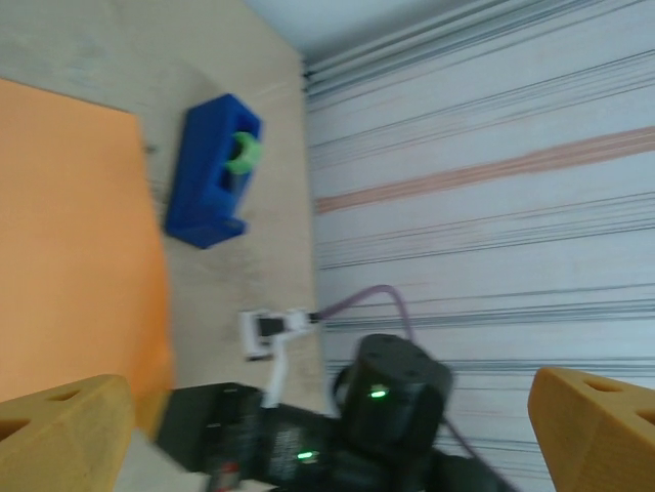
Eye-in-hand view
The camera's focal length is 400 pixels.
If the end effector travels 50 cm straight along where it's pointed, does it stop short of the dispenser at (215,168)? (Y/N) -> N
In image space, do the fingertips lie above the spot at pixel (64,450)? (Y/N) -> Y
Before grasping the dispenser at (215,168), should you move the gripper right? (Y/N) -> N
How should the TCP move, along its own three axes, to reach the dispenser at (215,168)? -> left by 11.0 cm, then down by 3.5 cm, then forward by 31.7 cm
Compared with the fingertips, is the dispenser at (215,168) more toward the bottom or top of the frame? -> top
